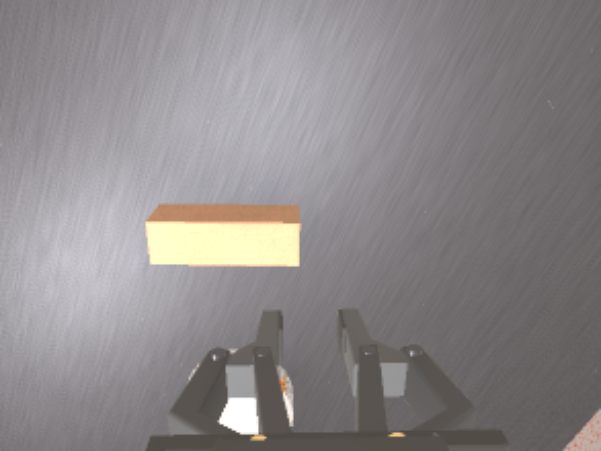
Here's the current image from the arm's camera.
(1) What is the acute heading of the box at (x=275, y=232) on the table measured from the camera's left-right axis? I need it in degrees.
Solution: 1 deg.
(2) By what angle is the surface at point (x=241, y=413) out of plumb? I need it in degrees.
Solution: 90 deg.
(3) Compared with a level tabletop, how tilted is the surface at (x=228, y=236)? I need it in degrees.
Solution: 0 deg.
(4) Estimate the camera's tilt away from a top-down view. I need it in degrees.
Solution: 20 deg.
